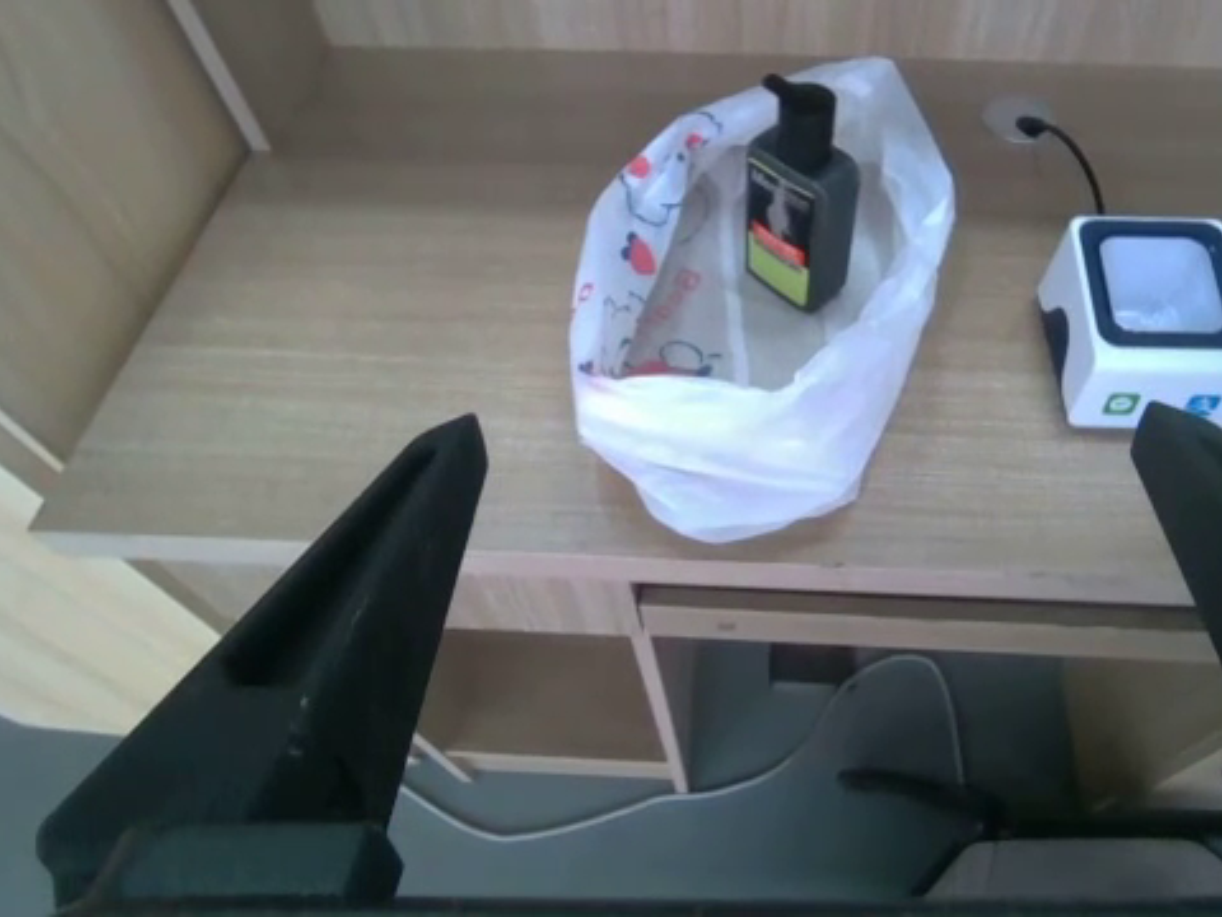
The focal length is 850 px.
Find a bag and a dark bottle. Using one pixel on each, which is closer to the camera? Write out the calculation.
Bag: at (737, 390), depth ≈ 38.5 cm
Dark bottle: at (805, 174), depth ≈ 46.9 cm
Comparison: 38.5 < 46.9
Answer: bag
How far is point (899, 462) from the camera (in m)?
0.481
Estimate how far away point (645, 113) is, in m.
0.661
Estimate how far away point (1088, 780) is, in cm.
103.9
